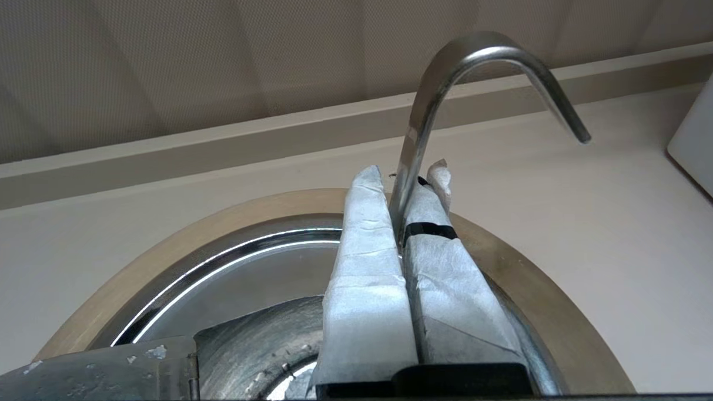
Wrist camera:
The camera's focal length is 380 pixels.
**Depth-wise, the point at (631, 248) or the point at (639, 174): which comes first?**
Should be the point at (631, 248).

**i need the depth for the point at (643, 219)**
0.236 m or so.

**What is the true 3D distance from the point at (640, 159) to the point at (499, 157)?**
About 0.101 m.

**What's the range from the camera to the point at (640, 159)?**
Looks like 0.267 m.

**Guess how far the point at (648, 378) is from the lens.**
The point at (648, 378) sits about 0.177 m away.

**Give me the range from the camera to the point at (499, 157).**
Roughly 0.274 m.

**Give the depth of the point at (146, 217) relative to the camera.**
Depth: 0.244 m.

**Q: distance between the point at (631, 248) and the point at (643, 219)?**
They're about 0.027 m apart.

